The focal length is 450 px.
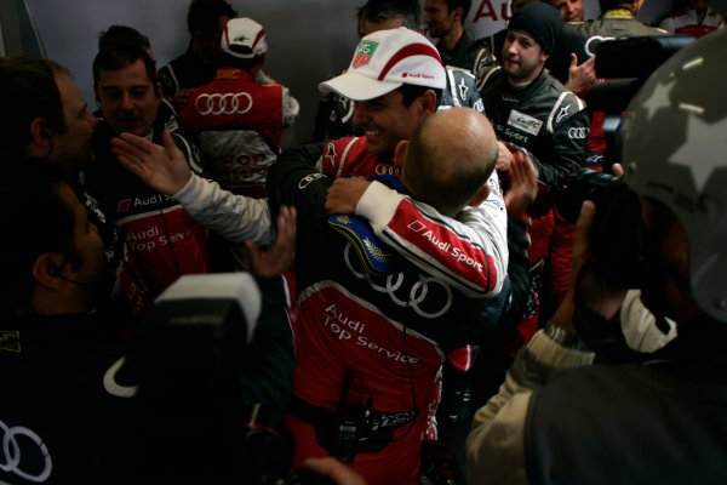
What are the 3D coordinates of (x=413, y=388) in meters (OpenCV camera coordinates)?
(0.15, 0.44, 1.35)

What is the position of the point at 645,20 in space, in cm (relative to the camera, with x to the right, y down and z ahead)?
(263, -208, 417)

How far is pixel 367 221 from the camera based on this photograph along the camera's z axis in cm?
107

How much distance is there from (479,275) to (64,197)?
0.99 meters

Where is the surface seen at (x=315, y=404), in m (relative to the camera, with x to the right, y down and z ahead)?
(-0.14, 0.49, 1.35)

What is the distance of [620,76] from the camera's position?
3.19 feet

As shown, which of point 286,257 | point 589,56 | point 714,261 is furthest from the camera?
point 589,56

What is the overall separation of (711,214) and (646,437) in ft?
0.95

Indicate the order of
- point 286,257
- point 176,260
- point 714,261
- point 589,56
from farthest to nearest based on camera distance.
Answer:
point 589,56 → point 176,260 → point 286,257 → point 714,261

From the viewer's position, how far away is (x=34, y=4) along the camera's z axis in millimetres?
2934

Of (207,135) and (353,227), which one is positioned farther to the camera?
(207,135)

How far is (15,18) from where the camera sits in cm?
287

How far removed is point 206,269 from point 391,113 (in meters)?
1.00

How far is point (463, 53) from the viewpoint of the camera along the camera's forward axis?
3.19m

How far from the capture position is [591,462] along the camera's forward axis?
22.3 inches

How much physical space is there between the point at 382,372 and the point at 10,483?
89cm

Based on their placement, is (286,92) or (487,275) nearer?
(487,275)

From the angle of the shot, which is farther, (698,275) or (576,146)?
(576,146)

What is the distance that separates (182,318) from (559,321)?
691mm

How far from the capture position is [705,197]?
0.56 metres

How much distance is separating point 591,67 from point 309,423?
2597 mm

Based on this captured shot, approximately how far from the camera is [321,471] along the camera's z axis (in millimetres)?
568

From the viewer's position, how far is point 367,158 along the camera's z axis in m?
1.57
